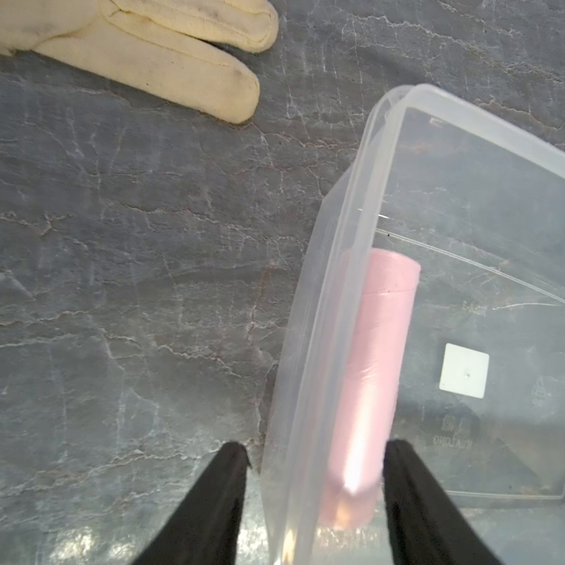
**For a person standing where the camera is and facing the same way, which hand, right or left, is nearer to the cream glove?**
Left.

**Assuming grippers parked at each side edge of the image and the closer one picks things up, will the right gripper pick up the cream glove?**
No.

